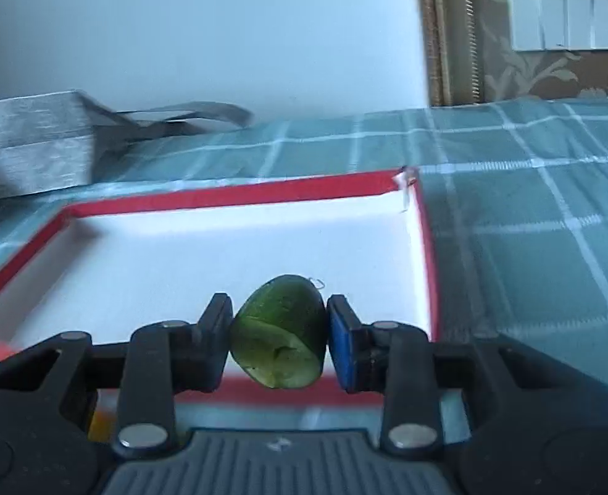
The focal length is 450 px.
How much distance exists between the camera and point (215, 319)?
0.114 m

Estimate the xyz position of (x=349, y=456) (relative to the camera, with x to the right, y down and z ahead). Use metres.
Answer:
(0.006, 0.028, 0.057)

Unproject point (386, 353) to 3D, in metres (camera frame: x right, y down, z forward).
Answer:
(0.018, 0.023, 0.096)

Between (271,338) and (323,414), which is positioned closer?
(271,338)

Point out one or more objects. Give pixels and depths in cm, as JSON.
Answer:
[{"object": "red tray", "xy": [424, 244], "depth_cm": 26.8}]

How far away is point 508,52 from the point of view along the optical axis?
561 mm

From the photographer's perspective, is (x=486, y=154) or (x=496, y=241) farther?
(x=486, y=154)

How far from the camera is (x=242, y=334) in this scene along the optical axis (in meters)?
0.126

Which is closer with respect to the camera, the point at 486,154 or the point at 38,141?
the point at 486,154

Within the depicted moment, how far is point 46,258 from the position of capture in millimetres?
361

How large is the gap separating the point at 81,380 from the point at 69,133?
499 mm

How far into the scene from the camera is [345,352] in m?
0.104

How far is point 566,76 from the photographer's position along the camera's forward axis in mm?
564

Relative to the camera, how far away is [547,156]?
396 mm

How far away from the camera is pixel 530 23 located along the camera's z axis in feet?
1.729

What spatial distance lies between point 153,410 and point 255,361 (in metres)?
0.064

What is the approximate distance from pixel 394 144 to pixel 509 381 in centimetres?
43.0

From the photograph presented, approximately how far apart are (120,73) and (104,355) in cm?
78.4
